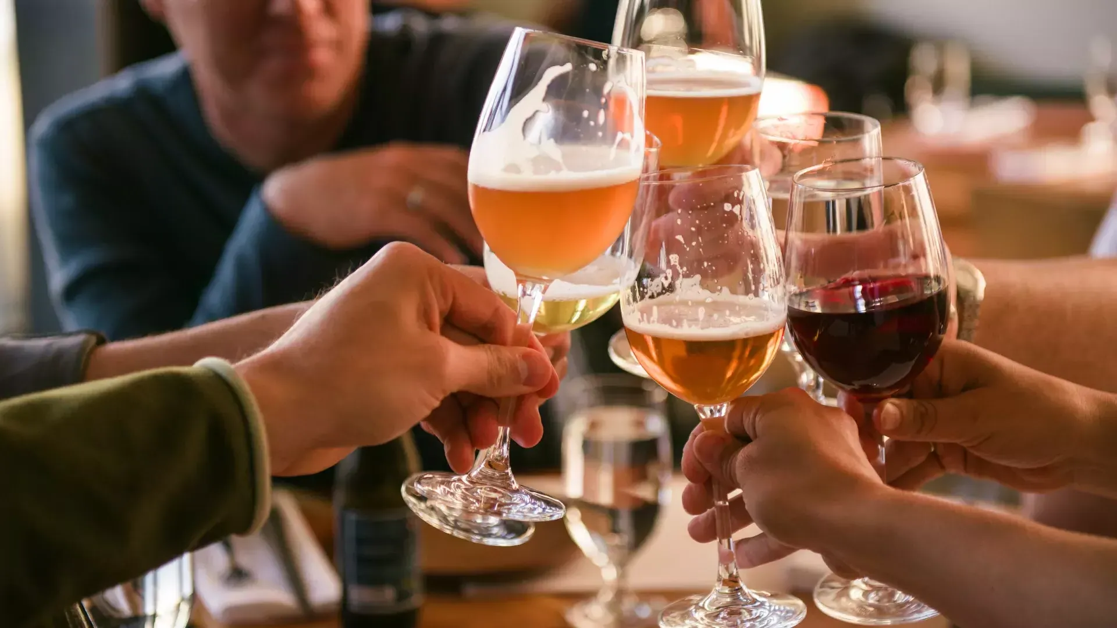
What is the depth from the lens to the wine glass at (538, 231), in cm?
127.8
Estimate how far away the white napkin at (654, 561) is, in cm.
158.2
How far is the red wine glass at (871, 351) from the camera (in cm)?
130.2
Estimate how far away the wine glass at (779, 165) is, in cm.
142.2
